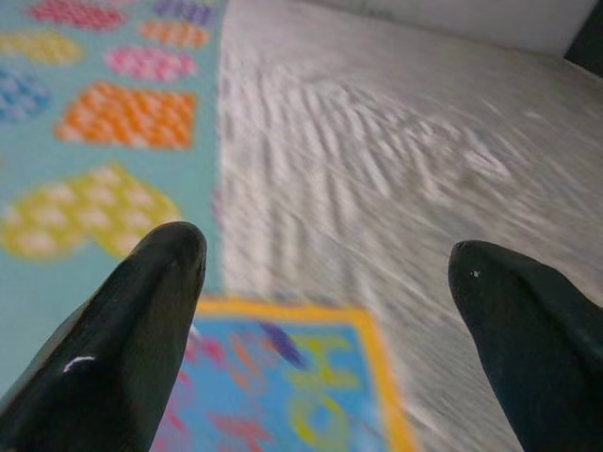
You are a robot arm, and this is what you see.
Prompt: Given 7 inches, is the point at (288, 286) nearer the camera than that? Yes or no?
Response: no

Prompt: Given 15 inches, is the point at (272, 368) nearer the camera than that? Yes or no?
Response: yes

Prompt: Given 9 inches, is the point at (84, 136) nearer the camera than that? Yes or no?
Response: no

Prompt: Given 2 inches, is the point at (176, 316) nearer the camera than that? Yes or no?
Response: no

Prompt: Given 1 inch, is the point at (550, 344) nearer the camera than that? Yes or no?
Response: no

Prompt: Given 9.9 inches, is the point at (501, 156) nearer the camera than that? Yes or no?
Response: no

